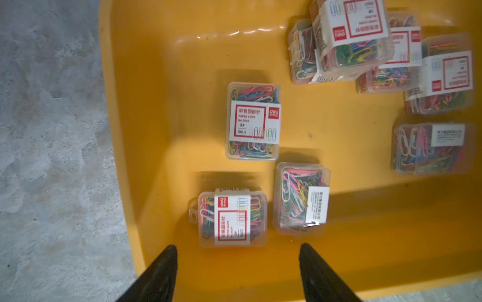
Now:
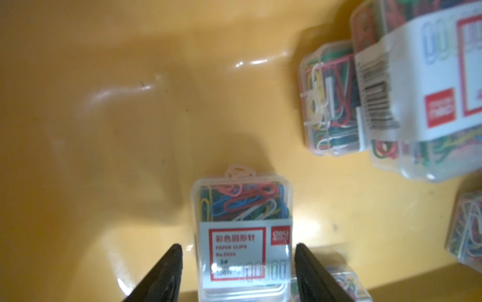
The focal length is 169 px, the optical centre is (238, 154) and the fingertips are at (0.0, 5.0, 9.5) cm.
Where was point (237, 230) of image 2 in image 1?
[251, 106]
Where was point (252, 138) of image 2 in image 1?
[262, 73]
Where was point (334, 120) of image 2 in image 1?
[304, 59]
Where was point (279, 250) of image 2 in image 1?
[272, 122]
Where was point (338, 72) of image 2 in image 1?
[306, 35]
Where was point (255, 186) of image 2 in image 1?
[261, 86]
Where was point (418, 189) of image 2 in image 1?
[365, 118]
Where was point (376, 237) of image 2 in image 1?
[338, 148]
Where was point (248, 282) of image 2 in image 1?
[254, 140]
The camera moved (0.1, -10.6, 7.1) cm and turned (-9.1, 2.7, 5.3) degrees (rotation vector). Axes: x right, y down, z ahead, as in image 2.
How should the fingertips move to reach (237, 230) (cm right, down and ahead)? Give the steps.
In image 1: (251, 106)
Lens distortion: small, but non-square pixels can throw off triangulation
Depth ≈ 8.5 cm
Right of the camera ≈ 0.0 cm
Down from the camera ≈ 3.6 cm
From the fingertips = (right, down, depth) − fingertips = (0.0, 3.6, 8.5) − (0.0, 5.0, 9.5) = (0.0, -1.4, -1.0) cm
Would closing now pinch that exact spot? maybe
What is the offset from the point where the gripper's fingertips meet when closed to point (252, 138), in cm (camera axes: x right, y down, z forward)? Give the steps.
In image 1: (262, 73)
Lens distortion: small, but non-square pixels can throw off triangulation
Depth ≈ 10.3 cm
Right of the camera = (x − centre x) × depth / focal length = (252 − 238) × 10.3 / 169 = 0.9 cm
Down from the camera = (y − centre y) × depth / focal length = (138 − 154) × 10.3 / 169 = -1.0 cm
From the fingertips = (right, down, depth) − fingertips = (0.9, -1.0, 10.3) − (0.0, 5.0, 9.5) = (0.9, -6.0, 0.8) cm
Would closing now pinch that exact spot? no
